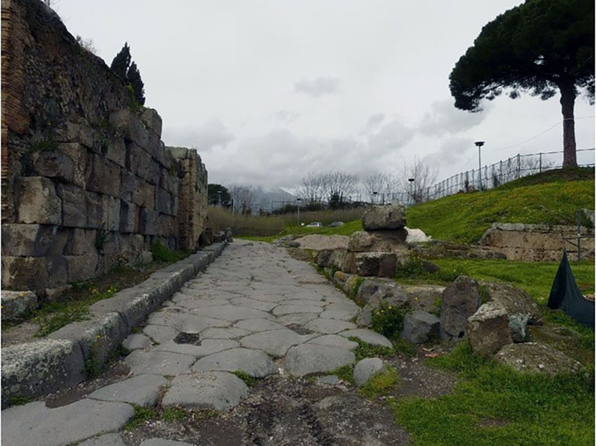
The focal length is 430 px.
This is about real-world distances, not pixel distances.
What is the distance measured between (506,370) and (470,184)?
108 ft

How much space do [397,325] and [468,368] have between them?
41.3 inches

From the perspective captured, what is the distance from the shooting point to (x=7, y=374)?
2.33 meters

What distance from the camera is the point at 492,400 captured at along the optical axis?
239 centimetres

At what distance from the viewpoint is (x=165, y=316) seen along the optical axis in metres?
4.50

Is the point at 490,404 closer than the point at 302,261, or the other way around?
the point at 490,404

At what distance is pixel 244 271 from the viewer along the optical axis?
29.7 feet

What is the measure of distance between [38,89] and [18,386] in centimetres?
305

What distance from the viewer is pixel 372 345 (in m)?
3.63

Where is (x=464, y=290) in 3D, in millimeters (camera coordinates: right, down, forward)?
(1373, 558, 3564)

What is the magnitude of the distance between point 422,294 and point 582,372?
1.85 metres

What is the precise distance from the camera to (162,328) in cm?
404

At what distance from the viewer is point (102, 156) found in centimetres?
521

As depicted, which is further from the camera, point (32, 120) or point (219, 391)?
point (32, 120)

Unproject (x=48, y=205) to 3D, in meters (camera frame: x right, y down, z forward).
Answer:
(-2.30, -0.16, 3.98)

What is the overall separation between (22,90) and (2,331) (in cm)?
223

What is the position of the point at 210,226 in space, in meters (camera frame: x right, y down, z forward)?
(-3.52, 0.15, 17.38)

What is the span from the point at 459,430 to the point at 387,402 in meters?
0.52

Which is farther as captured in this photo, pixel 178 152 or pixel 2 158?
pixel 178 152

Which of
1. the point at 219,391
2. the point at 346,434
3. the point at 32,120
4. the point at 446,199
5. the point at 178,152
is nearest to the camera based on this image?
the point at 346,434

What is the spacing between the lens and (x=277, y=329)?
4.16 meters

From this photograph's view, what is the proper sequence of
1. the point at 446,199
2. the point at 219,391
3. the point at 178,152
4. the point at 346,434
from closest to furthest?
the point at 346,434
the point at 219,391
the point at 178,152
the point at 446,199

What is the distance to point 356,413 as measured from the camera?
7.91 ft
